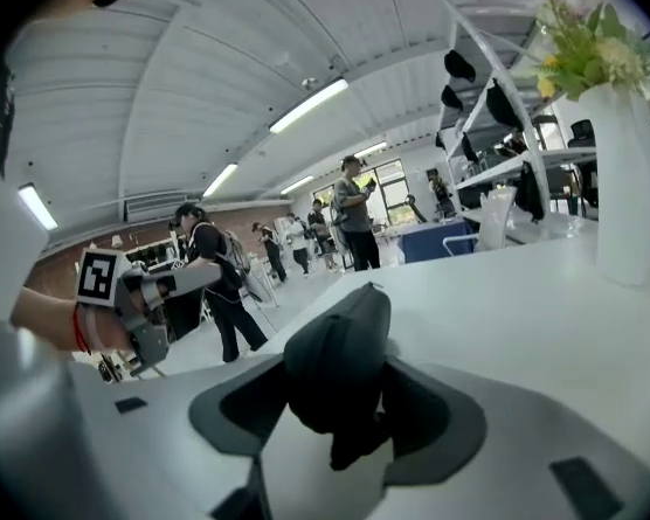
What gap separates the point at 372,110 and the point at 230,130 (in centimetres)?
267.9

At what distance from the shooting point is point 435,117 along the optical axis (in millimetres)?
3265

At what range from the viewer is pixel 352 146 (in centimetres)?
394.5

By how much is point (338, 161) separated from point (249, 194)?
2.81 m

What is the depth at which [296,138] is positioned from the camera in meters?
3.33

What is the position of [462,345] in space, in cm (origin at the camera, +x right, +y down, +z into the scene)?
(16.2, 10.1, 16.0)

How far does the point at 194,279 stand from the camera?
0.591 feet

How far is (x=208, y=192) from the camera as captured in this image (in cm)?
334.7

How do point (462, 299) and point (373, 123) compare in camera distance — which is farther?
point (373, 123)

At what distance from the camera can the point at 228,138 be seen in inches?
98.65

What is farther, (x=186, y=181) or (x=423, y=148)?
(x=423, y=148)

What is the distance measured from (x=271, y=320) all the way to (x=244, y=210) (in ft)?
12.29

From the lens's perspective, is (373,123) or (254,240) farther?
(254,240)

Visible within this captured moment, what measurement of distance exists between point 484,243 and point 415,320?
1213 millimetres

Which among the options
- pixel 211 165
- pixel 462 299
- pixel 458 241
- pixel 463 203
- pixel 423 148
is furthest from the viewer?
pixel 423 148

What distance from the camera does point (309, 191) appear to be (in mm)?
5157

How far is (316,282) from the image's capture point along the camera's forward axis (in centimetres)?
383.4

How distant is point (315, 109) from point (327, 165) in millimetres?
2295

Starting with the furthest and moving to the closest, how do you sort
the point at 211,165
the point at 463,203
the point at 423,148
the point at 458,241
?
the point at 423,148
the point at 211,165
the point at 463,203
the point at 458,241

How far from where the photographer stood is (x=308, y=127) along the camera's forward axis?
3071 mm

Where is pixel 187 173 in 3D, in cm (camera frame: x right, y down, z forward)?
(-277.9, -175.0, 289.9)

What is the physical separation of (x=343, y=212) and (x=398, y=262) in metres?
1.83

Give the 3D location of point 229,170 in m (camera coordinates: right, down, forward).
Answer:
(-1.776, -1.669, 2.895)
